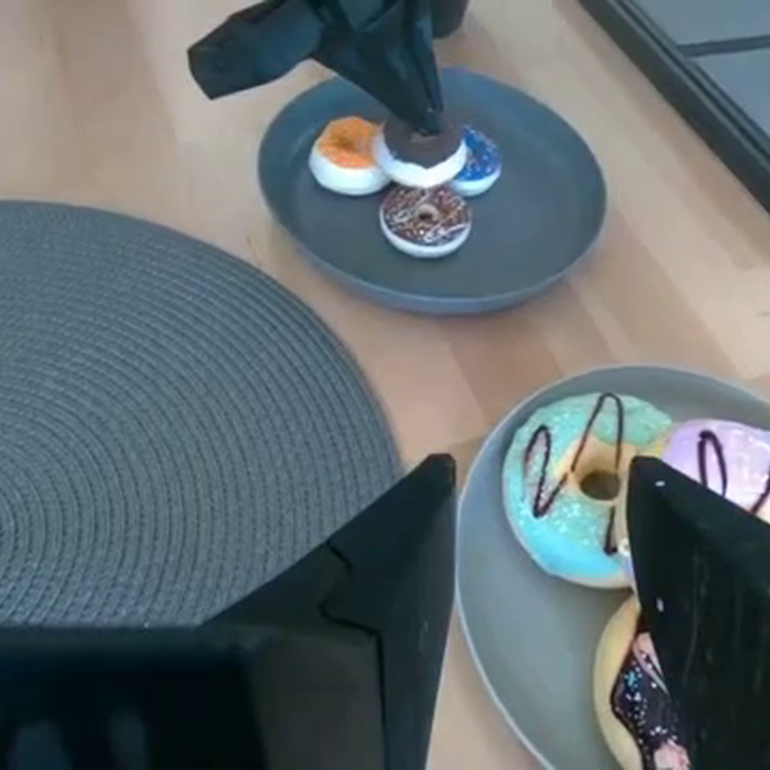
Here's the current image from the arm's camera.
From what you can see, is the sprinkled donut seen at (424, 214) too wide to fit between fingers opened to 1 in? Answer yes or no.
yes

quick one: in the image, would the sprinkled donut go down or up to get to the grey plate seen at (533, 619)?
down

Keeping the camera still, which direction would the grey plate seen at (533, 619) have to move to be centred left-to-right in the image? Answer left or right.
left

